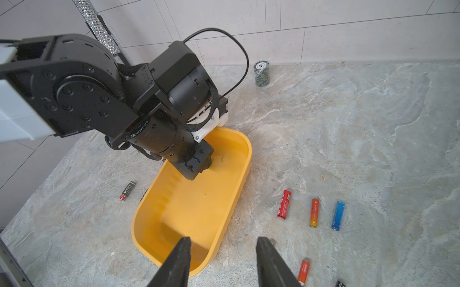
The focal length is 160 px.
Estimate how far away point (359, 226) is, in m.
0.25
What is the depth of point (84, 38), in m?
0.16
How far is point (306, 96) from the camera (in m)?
0.40
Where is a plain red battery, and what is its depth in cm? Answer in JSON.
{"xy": [286, 194], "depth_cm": 29.1}
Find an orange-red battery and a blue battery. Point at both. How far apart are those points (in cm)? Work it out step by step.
Orange-red battery: at (315, 203), depth ≈ 27.4 cm
Blue battery: at (341, 205), depth ≈ 26.2 cm
Offset in the image plane ≈ 3.5 cm
Depth offset = 27.4 − 26.2 = 1.2 cm
Total distance = √(offset in the image plane² + depth offset²) = √(3.5² + 1.2²) = 3.7 cm
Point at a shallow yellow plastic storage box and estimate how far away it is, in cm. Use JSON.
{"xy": [184, 207], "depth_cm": 34.7}
